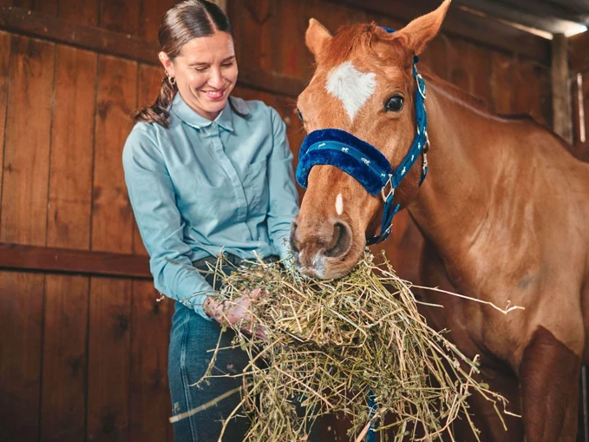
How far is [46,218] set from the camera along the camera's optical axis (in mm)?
3024

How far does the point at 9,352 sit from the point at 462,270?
5.96 feet

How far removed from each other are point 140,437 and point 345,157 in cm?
194

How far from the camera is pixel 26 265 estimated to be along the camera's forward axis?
9.60 ft

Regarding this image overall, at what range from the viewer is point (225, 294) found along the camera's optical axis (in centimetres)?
163

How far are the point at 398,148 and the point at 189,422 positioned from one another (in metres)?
0.92

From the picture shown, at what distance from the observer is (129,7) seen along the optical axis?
337 centimetres

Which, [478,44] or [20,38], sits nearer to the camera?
[20,38]

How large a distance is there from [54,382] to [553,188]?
7.00 ft

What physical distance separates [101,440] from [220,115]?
1.72 m

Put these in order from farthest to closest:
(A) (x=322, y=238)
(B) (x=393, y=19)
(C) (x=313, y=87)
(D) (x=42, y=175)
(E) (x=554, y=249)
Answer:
(B) (x=393, y=19)
(D) (x=42, y=175)
(E) (x=554, y=249)
(C) (x=313, y=87)
(A) (x=322, y=238)

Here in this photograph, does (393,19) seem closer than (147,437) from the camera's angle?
No

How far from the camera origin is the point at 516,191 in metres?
2.51

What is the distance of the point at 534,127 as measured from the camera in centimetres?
273

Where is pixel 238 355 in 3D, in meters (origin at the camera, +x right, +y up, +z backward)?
(-0.13, -0.32, -1.70)

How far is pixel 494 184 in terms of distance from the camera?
2.49 m

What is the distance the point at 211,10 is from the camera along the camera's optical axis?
75.7 inches

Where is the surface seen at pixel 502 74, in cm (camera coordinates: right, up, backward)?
(135, 95, -455)

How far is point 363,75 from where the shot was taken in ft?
6.20

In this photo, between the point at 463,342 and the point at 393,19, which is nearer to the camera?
the point at 463,342

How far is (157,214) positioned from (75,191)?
4.73 ft

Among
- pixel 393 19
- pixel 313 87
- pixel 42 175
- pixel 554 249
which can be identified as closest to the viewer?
pixel 313 87

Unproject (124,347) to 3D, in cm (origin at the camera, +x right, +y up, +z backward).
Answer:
(-75, -56, -317)
